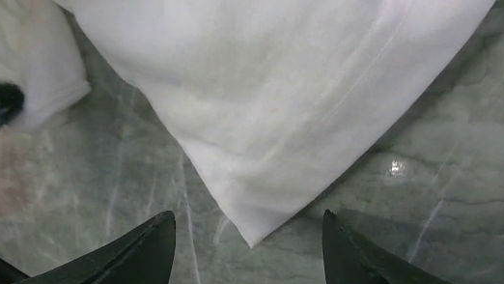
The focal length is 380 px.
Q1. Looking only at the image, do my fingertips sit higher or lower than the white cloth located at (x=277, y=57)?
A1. Lower.

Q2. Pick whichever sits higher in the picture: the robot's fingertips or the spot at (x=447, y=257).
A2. The robot's fingertips.

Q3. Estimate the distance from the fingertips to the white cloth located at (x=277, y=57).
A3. Approx. 6.6 cm.

